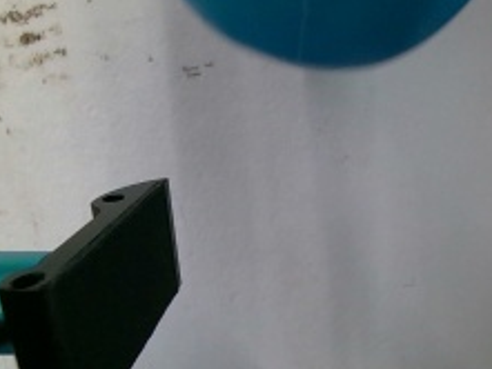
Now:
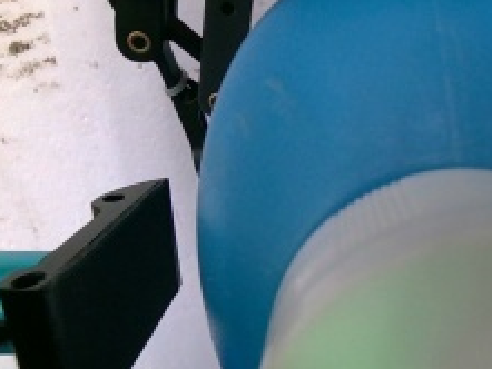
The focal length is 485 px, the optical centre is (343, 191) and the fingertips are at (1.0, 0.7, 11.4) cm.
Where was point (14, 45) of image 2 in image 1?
[25, 36]
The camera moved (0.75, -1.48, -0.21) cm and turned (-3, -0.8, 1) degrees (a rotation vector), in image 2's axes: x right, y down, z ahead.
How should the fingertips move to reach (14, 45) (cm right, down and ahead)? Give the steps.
Same point in image 1: (25, 36)
Lens distortion: small
Without the rotation = (25, 36) rotated by (3, 0.8, -1) degrees = (26, 15)
Disparity in y = 15 - 45 = -30 px
Pixels from centre = 15 - 191 = -176 px
Depth = (focal length * move down - pixels from centre * move ahead) / disparity = (485 * (-1.48) - (-176) * (-0.21)) / (-30) = (-717.8 - 36.96) / (-30) = -754.76 / (-30) = 25.2 cm
Right of the camera ~ -17.3 cm
Down from the camera ~ -7.7 cm
Offset = (right, down, depth) - fingertips = (-17.3, -7.7, 25.2) - (1.0, 0.7, 11.4) = (-18.3, -8.4, 13.8) cm
If I closed now, would that point be between the fingertips? no
